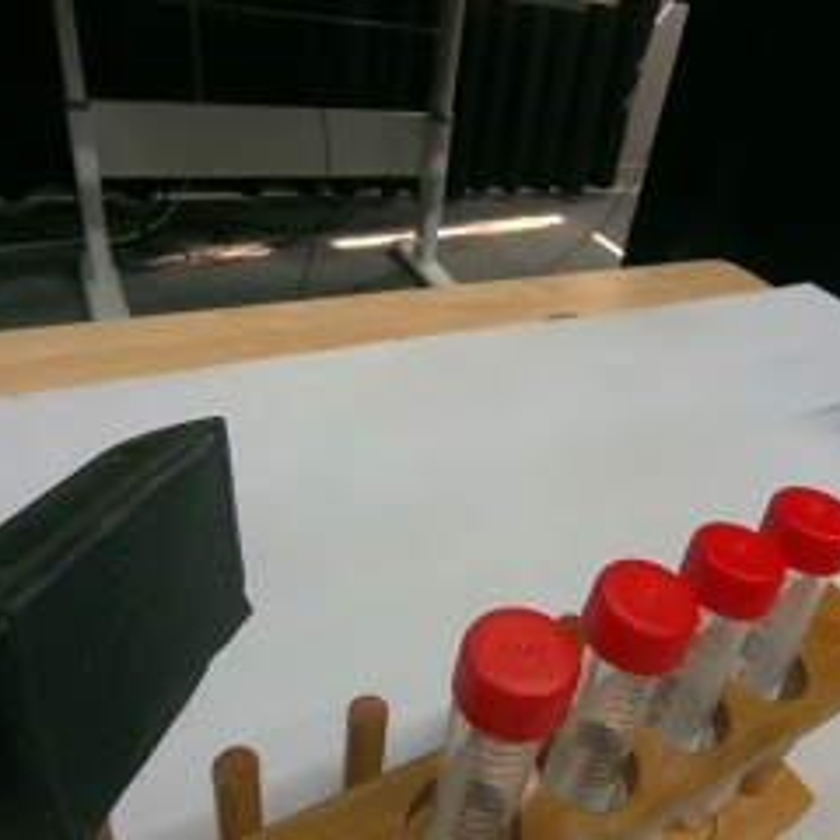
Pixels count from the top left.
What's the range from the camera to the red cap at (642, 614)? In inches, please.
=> I'd say 5.5 inches.
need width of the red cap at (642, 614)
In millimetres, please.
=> Maybe 19 millimetres.
